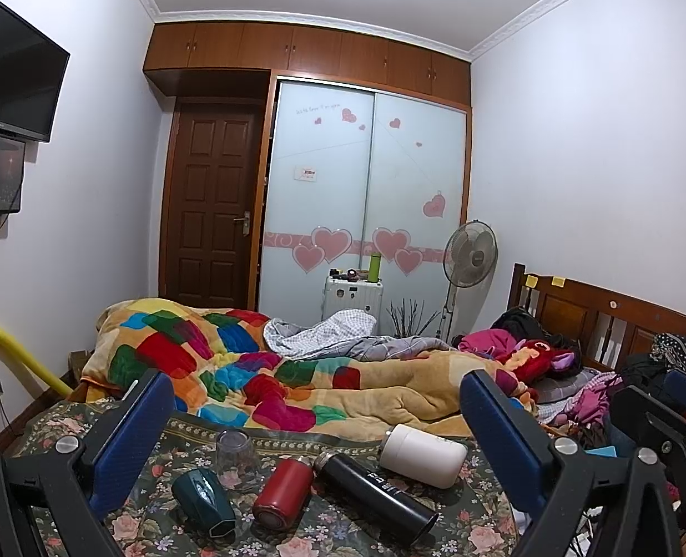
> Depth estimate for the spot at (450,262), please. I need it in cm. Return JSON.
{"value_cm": 199}
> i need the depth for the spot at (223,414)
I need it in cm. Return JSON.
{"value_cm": 74}
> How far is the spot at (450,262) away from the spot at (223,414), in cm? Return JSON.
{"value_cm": 161}
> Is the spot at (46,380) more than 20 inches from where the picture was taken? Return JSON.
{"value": true}
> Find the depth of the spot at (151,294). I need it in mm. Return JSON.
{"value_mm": 2749}
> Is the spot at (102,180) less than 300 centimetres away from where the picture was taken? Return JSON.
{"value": true}
